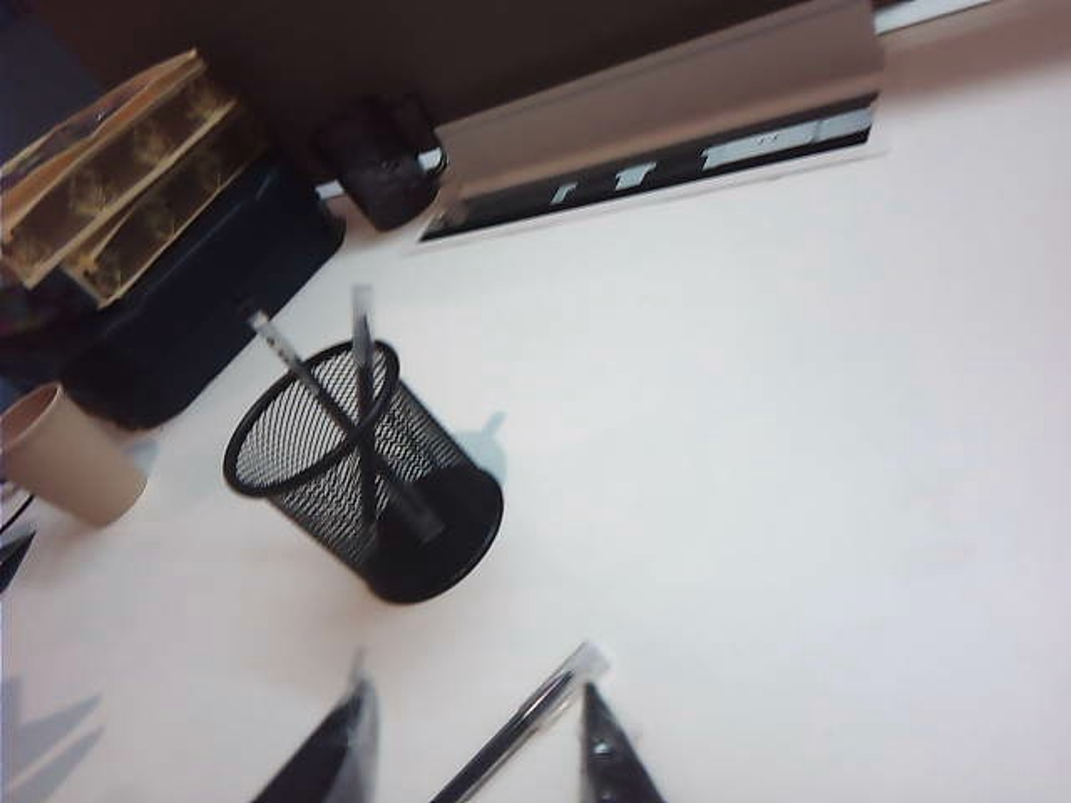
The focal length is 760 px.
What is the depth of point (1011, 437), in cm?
27.5
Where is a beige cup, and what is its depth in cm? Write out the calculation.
Location: (57, 452)
Endpoints: (10, 407), (115, 518)
Size in the image = √((115 - 10)² + (518 - 407)²) = 153 px
True size ≈ 11.1 cm
Distance = focal length × true size / size in the image = 760 × 11.1 / 153 = 55.1 cm
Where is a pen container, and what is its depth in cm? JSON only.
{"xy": [325, 459], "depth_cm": 29.8}
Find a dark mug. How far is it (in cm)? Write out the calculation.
Location: (374, 143)
Endpoints: (344, 189), (430, 126)
Size in the image = √((430 - 344)² + (189 - 126)²) = 107 px
True size ≈ 9.9 cm
Distance = focal length × true size / size in the image = 760 × 9.9 / 107 = 70.3 cm
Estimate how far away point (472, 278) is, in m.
0.567
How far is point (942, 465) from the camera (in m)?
0.281
